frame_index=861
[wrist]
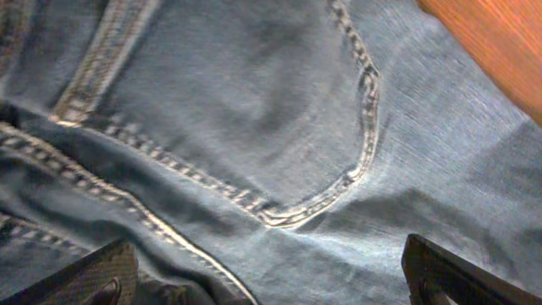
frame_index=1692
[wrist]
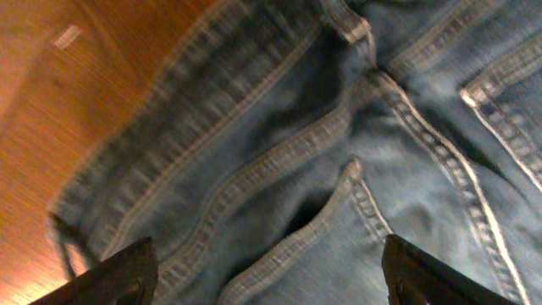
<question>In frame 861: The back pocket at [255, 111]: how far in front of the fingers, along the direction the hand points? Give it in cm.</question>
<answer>8.0</answer>
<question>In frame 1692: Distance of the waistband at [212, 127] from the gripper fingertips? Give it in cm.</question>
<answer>5.9</answer>
